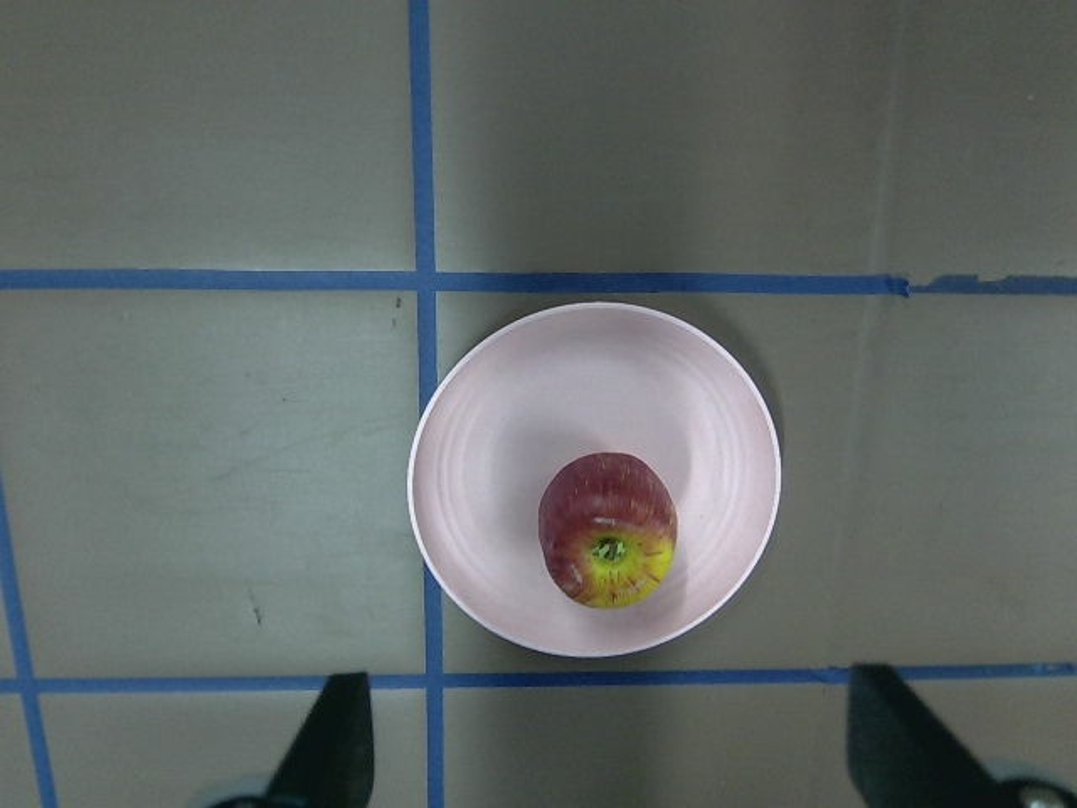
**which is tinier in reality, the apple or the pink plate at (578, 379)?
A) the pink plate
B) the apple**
B

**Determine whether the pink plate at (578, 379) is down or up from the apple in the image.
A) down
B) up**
B

